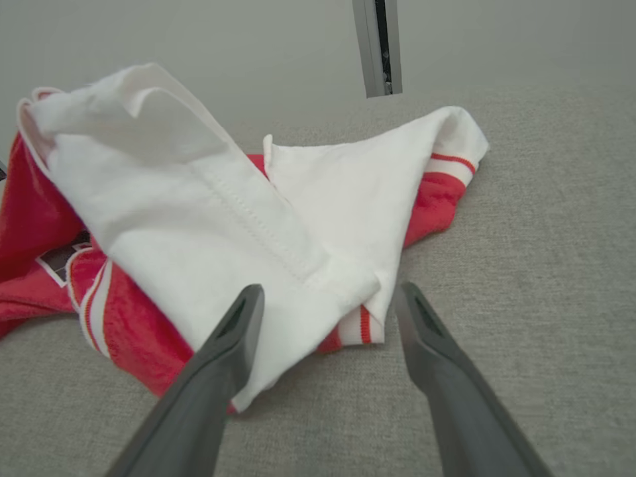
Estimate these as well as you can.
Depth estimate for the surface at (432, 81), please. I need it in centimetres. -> About 59 centimetres from the camera.
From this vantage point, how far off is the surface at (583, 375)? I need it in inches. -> It's 4 inches away.
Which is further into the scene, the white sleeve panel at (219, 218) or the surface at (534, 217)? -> I'd go with the surface at (534, 217).
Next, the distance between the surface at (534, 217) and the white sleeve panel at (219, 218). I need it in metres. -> That's roughly 0.14 metres.
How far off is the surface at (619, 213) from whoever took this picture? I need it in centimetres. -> 14 centimetres.
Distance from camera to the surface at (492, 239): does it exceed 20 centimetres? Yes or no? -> No
